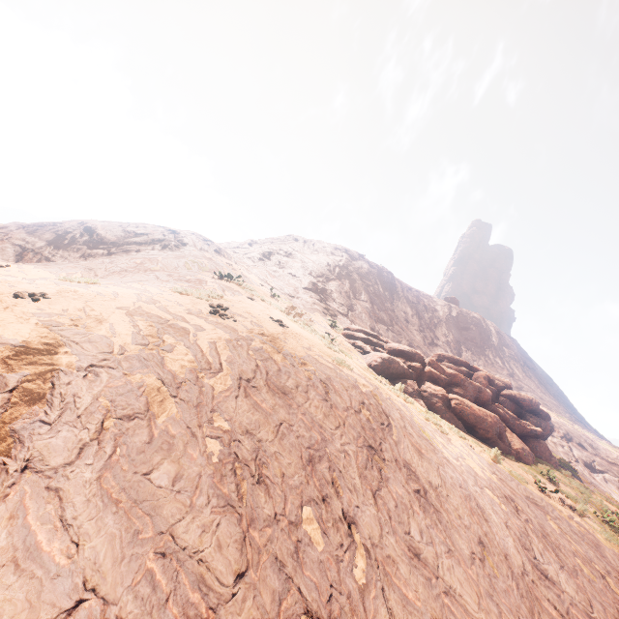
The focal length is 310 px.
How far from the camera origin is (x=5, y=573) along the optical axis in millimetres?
2121

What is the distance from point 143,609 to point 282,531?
165 centimetres

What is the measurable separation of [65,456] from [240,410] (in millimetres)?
2413

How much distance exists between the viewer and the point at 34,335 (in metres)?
3.95

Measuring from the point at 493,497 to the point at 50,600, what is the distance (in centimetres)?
909

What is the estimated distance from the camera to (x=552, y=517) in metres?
9.22

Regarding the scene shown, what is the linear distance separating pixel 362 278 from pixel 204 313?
101 ft

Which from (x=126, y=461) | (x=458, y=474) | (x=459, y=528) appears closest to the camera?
(x=126, y=461)

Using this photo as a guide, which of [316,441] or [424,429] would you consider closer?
[316,441]

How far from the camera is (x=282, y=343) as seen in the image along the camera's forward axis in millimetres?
8242

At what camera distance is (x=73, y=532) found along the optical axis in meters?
2.52

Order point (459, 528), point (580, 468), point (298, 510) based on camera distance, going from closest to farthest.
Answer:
point (298, 510)
point (459, 528)
point (580, 468)

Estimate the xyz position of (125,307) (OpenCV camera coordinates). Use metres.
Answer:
(-3.69, -0.05, 6.20)

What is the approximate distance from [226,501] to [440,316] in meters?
50.5

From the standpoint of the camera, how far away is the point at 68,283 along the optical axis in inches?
281

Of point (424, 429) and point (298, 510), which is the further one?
point (424, 429)

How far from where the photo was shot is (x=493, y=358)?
2057 inches

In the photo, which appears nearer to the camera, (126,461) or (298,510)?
(126,461)

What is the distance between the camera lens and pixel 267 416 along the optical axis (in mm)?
5262

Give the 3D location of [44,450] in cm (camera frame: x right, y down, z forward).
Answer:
(-244, 129, 284)

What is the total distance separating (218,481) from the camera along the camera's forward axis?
3729mm

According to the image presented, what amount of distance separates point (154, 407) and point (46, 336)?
66.0 inches

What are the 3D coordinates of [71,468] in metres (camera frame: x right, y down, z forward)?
(-2.21, 1.47, 2.87)
